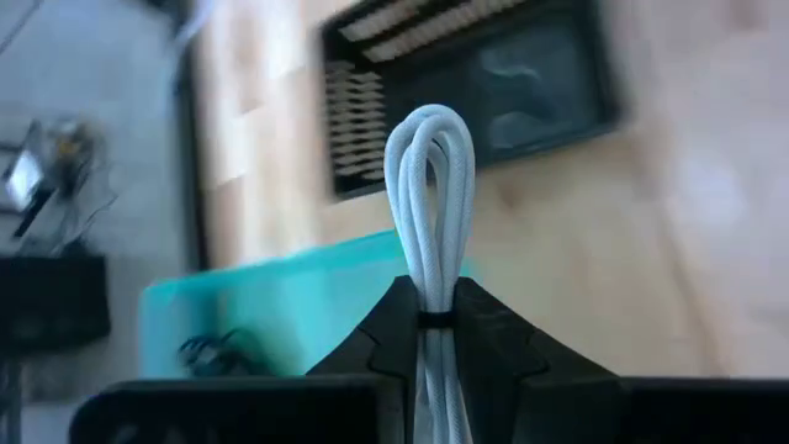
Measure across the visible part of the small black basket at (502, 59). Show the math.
Physical size ≈ 15.3 cm
Edges: (325, 105), (603, 49)
Apparent size = √((603 - 325)² + (105 - 49)²) = 284 px
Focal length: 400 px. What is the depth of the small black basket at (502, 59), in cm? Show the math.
Distance = focal length × physical size / apparent size = 400 × 15.3 / 284 = 21.5 cm
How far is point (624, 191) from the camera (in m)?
0.195
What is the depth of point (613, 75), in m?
0.199
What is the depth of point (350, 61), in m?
0.250
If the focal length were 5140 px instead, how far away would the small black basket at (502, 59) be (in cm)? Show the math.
Distance = focal length × physical size / apparent size = 5140 × 15.3 / 284 = 276.9 cm
